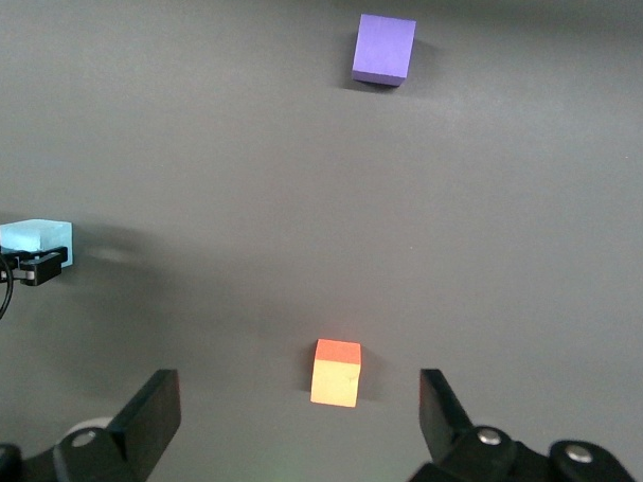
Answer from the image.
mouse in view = False
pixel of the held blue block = column 36, row 241
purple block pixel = column 385, row 49
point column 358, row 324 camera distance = 58.1 cm
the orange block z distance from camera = 53.5 cm
